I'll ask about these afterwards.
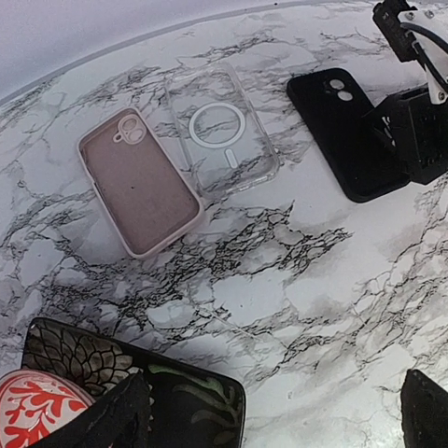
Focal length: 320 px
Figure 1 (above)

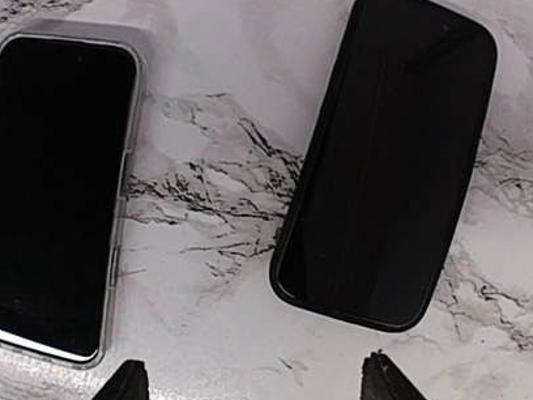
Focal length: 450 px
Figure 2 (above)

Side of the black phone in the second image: left.
